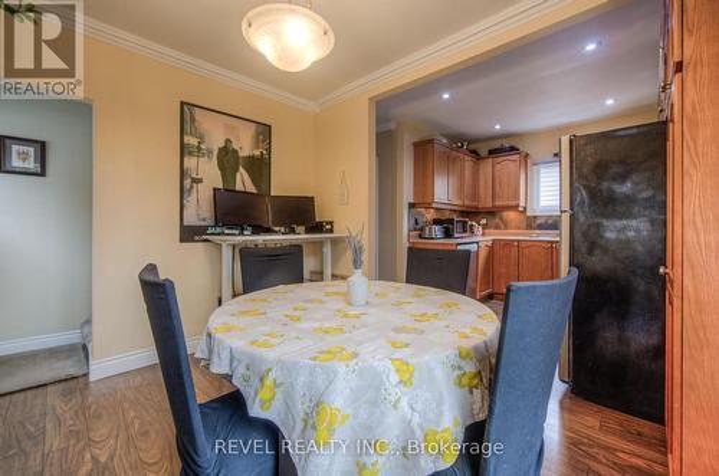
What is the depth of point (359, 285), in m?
1.508
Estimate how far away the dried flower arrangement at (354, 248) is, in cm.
158.0
